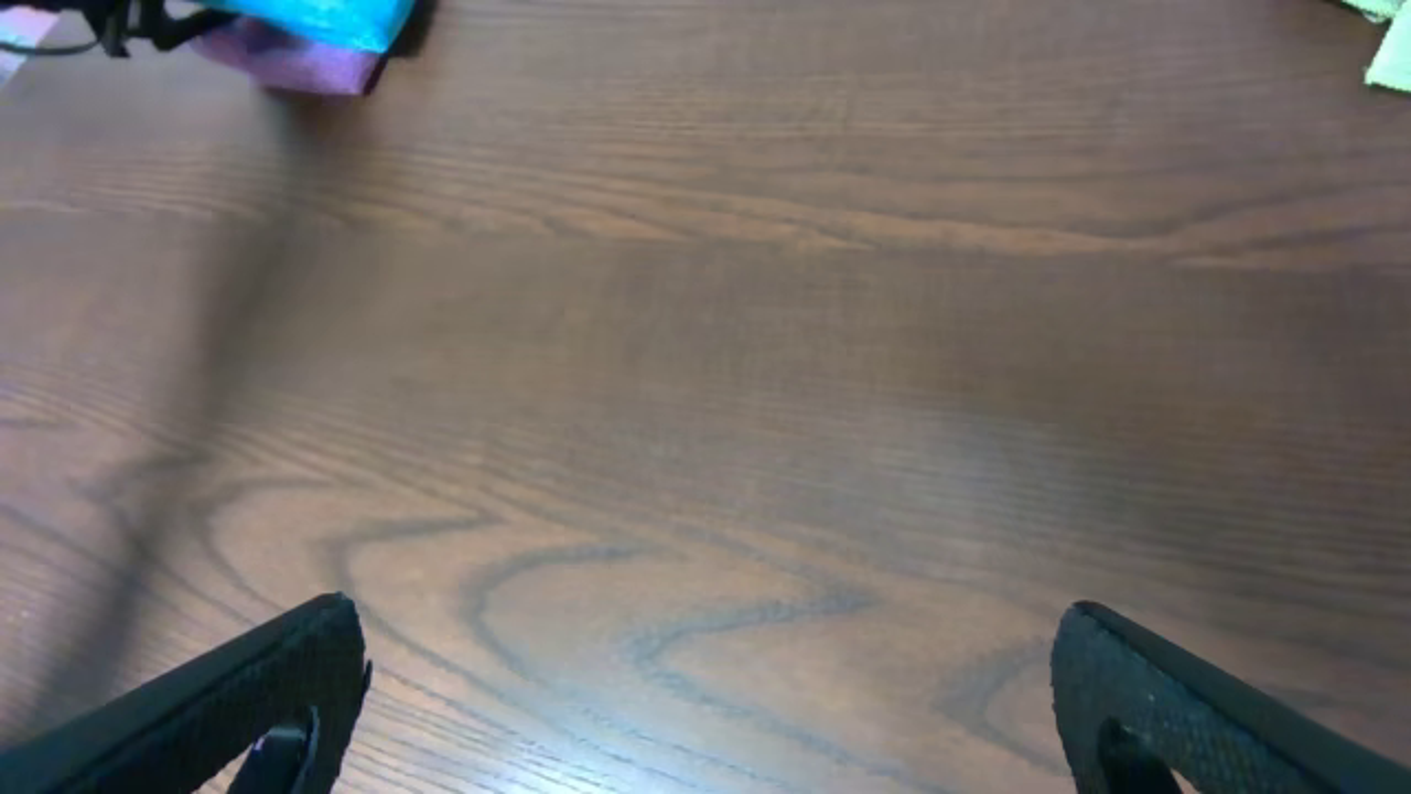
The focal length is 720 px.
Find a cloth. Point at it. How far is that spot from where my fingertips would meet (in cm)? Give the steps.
Where the fingertips would meet: pixel (697, 656), depth ≈ 9.5 cm
Cloth: pixel (296, 65), depth ≈ 55.7 cm
Forward = object depth - fingertip depth = 55.7 - 9.5 = 46.2 cm
Right of the fingertips ≈ -31.6 cm
Down from the fingertips ≈ -29.3 cm
Total distance = √(forward² + right² + down²) = √(46.2² + (-31.6)² + (-29.3)²) = 63.2 cm
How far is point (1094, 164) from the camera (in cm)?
36.5
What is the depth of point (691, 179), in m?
0.435
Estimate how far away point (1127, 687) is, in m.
0.076
